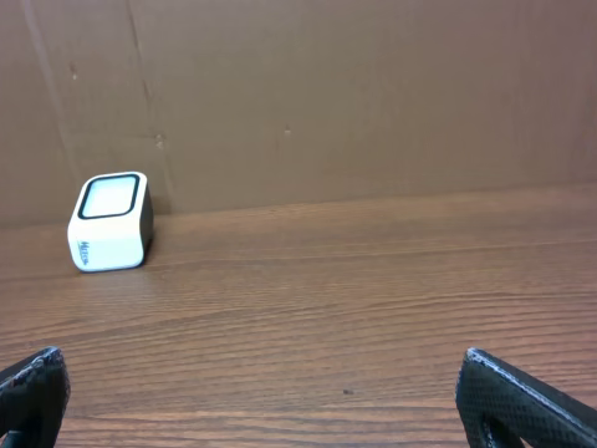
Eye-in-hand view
How far away from the viewer does the spot at (x=539, y=132) sit in centimeters? 60.5 cm
How far away from the viewer does the spot at (x=311, y=253) sit in centimeters? 49.6 cm
How far away from the viewer does the spot at (x=475, y=253) sit in centimeters? 47.6 cm
How far away from the viewer does the spot at (x=352, y=330) sit in centimeters? 36.9 cm
